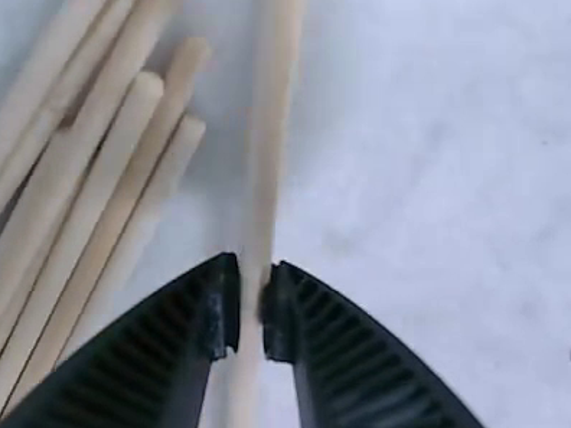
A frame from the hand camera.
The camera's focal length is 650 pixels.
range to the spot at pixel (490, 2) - 0.117 m
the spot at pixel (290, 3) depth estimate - 0.117 m
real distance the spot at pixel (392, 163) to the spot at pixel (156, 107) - 0.048 m
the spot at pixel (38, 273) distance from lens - 0.145 m
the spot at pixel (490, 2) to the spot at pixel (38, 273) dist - 0.108 m
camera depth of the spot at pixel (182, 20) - 0.118 m
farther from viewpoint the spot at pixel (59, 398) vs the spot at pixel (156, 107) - The spot at pixel (156, 107)
